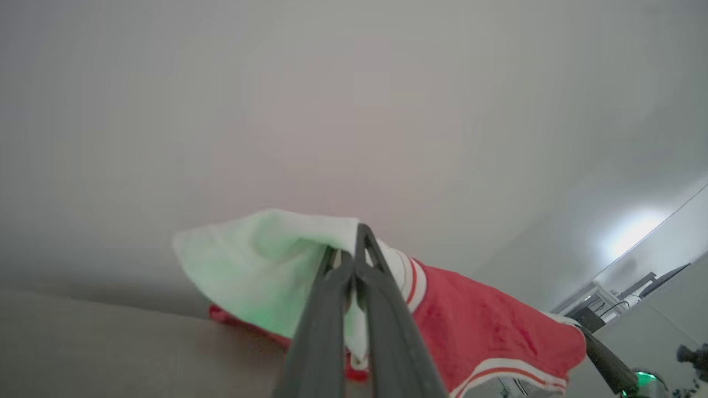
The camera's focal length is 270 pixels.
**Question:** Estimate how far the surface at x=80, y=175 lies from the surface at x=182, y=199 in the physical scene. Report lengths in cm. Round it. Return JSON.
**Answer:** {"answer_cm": 9}

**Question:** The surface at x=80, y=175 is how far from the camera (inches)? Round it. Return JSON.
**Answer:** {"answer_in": 10}

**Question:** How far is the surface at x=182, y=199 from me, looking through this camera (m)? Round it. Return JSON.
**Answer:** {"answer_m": 0.29}

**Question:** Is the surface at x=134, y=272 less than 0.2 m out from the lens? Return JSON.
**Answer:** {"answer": false}

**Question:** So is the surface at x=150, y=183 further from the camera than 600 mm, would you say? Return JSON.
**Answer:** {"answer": false}

